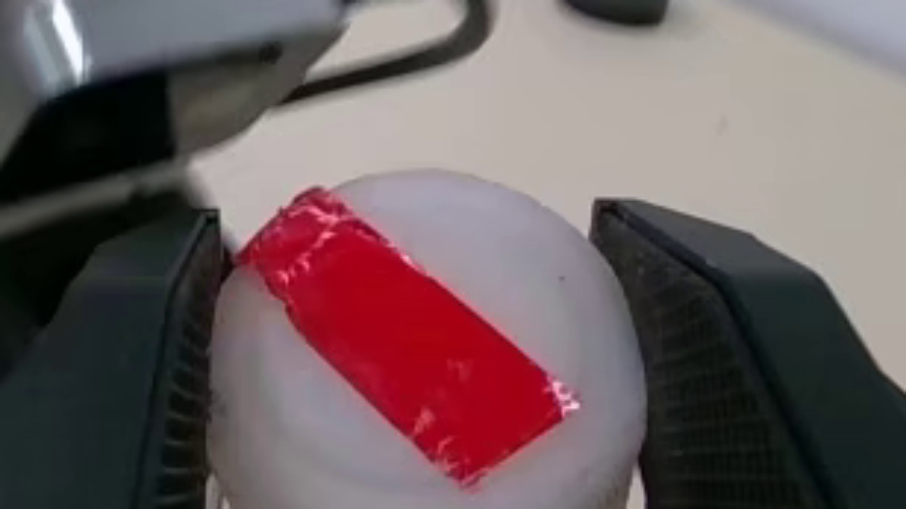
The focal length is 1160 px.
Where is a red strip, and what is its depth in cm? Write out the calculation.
Location: (407, 342)
Endpoints: (275, 220), (522, 447)
Apparent span = sqrt((522 - 275)^2 + (447 - 220)^2) = 335 px
True span: about 2.6 cm
Depth = focal length * true span / apparent span = 1160 * 2.6 / 335 = 9.0 cm
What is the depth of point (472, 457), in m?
0.08
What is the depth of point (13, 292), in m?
0.18
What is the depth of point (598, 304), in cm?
8.9
